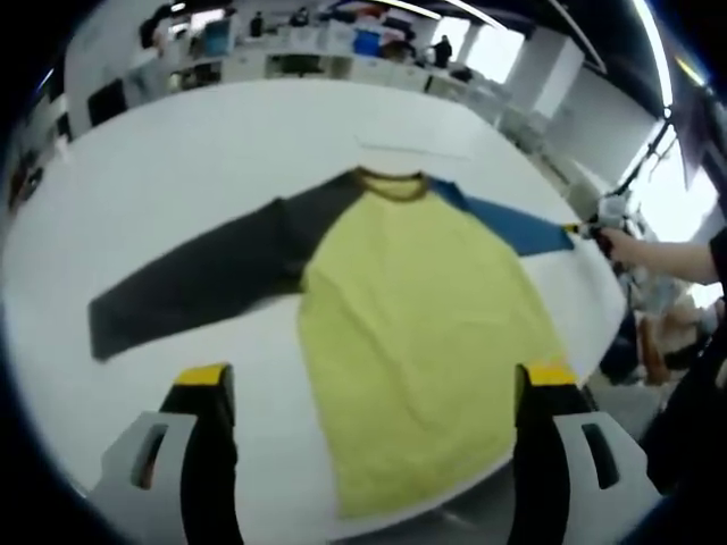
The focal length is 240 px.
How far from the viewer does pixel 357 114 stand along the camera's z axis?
0.55 m

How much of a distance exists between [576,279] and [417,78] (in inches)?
94.68

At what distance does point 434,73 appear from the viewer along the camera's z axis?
190.4 centimetres

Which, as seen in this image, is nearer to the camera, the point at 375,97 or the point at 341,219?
the point at 341,219

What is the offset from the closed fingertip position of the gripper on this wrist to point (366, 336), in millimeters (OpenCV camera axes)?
(-4, 19, 107)

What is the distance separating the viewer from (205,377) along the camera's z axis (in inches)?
2.96

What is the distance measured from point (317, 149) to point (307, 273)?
27.6 centimetres

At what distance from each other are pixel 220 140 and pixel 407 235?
41.9cm

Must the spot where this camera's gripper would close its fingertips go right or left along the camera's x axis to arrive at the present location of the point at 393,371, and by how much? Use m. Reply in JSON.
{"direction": "right", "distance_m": 0.023}

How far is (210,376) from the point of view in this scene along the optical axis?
0.08m

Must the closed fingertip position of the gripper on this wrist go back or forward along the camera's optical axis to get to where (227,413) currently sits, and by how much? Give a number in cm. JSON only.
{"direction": "back", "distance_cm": 5.4}

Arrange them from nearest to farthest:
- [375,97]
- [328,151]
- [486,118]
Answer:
[328,151] → [375,97] → [486,118]

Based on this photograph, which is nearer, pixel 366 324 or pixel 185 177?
pixel 366 324

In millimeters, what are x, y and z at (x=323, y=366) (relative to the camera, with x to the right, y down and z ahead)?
(-46, 93, 208)

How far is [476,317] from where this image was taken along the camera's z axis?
27.5cm

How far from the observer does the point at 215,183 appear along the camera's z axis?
30.2cm

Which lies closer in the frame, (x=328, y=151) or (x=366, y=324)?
(x=366, y=324)

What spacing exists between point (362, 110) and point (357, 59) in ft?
5.72

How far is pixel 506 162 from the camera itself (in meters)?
0.63

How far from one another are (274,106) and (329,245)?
19.95 inches

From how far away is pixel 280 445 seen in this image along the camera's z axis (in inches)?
6.13

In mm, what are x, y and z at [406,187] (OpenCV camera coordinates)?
(55, -131, 386)

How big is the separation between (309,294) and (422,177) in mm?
297

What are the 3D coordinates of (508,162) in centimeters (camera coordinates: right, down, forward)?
(44.0, -33.6, 64.4)

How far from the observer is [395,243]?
307 millimetres

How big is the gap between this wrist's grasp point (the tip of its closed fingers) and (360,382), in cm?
9.9

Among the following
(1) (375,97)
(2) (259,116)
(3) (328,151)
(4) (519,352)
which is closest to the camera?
(4) (519,352)
